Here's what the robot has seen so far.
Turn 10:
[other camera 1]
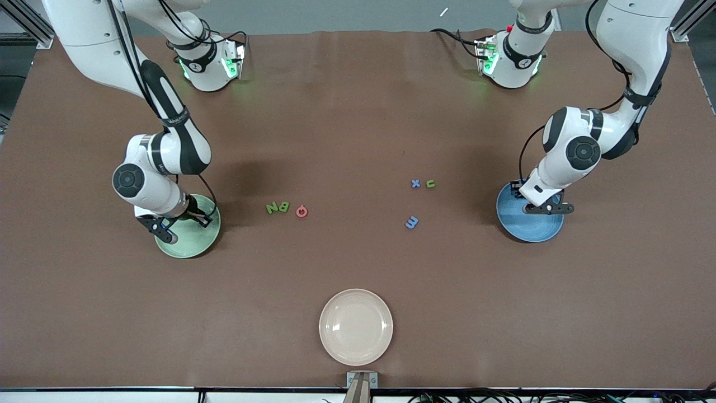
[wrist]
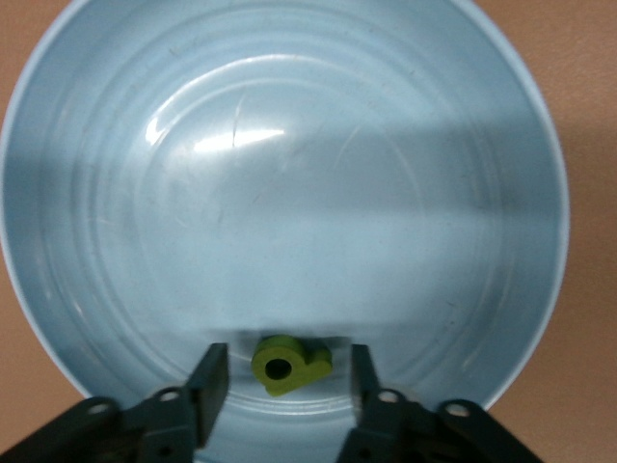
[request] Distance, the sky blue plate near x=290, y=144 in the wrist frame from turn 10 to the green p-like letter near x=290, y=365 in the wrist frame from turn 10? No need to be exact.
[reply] ~92 mm
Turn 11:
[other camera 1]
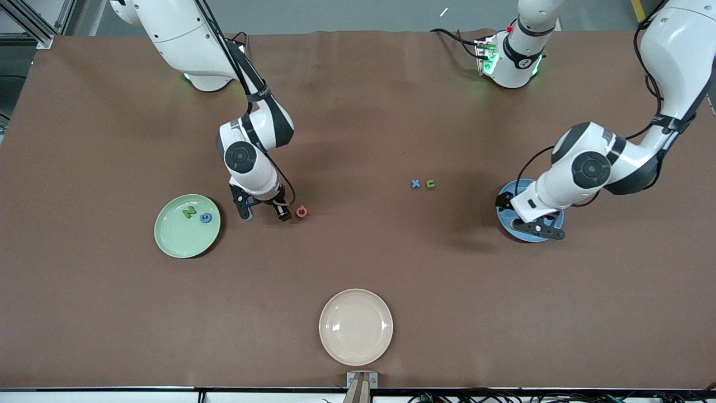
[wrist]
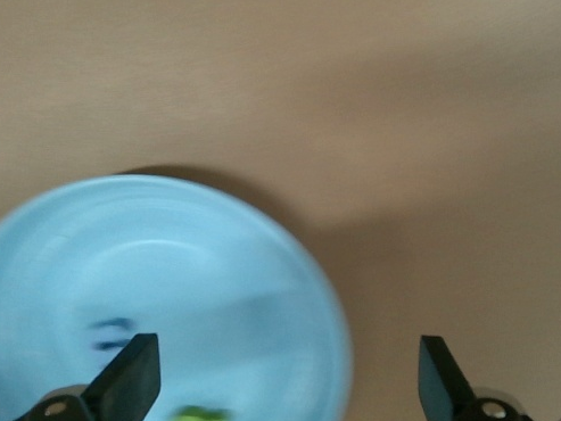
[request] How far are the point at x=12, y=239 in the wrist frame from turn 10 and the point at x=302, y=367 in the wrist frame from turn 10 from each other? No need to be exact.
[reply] ~122 mm
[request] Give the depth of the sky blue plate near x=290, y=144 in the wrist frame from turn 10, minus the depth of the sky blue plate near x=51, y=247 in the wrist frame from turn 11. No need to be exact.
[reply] -99 mm
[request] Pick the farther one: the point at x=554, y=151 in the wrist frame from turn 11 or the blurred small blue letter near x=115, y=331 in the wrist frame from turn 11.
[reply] the blurred small blue letter near x=115, y=331 in the wrist frame from turn 11
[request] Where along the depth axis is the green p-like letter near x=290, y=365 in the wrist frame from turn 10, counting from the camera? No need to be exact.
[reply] ~161 mm
